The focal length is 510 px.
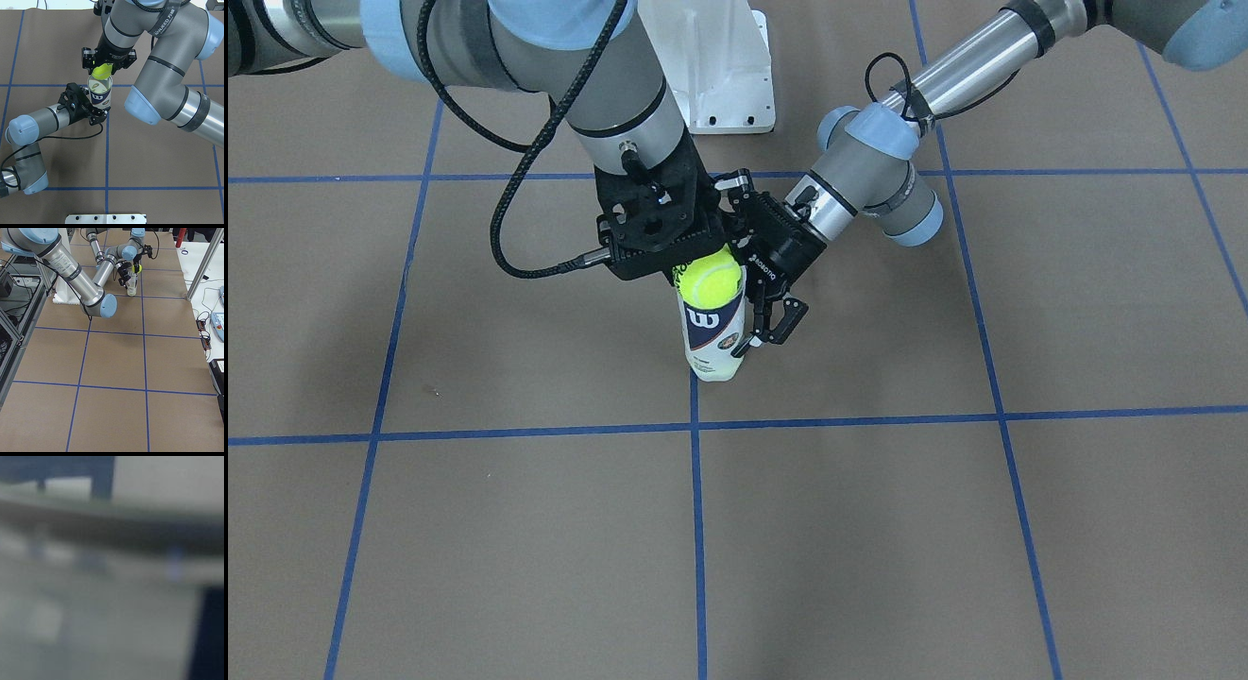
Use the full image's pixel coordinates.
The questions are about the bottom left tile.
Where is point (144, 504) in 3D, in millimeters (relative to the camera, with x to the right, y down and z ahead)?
(12, -22, 187)

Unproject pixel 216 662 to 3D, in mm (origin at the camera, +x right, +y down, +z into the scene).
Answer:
(21, 19, 103)

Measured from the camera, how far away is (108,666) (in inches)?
3.57

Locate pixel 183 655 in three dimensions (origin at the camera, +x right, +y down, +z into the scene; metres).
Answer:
(0.014, 0.016, 0.095)

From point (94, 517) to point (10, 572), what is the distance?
0.062ft

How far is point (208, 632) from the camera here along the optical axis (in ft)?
0.33

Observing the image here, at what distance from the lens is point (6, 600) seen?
94 millimetres

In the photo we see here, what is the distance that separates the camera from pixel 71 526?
0.316 ft

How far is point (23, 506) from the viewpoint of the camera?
9.7 centimetres

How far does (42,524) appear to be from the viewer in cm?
9.6

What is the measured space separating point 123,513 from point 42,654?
0.101 ft

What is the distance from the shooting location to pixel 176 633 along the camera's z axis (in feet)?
0.31

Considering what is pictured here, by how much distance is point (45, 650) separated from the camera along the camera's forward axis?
91 mm

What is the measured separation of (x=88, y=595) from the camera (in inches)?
3.60
